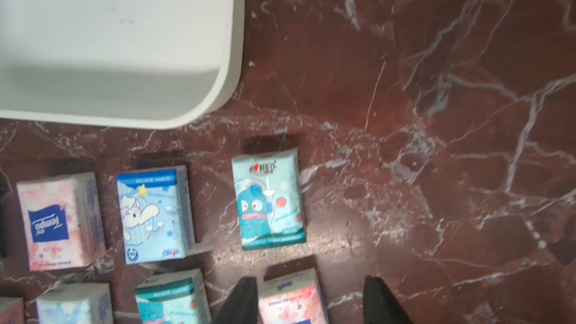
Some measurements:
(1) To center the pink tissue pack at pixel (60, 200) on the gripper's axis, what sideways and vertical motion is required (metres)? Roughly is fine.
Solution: To line the gripper up with the pink tissue pack at pixel (60, 200) in its own frame, it should move 0.22 m to the left and 0.06 m down.
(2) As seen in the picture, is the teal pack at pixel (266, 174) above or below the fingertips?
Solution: In the picture, the teal pack at pixel (266, 174) is above the fingertips.
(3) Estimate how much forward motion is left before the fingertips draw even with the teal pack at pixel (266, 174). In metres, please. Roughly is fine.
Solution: The approach depth from the fingertips to the teal pack at pixel (266, 174) is about 0.12 m.
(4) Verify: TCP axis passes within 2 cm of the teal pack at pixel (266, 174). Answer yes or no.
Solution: no
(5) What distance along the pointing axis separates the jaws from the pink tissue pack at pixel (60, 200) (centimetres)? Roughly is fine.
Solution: The forward distance from the fingertips along the tool axis to the pink tissue pack at pixel (60, 200) is 12 cm.
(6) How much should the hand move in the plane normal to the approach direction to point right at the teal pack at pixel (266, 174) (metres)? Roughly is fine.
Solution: The in-plane displacement from the gripper axis to the teal pack at pixel (266, 174) amounts to 0.04 m to the left and 0.03 m down.
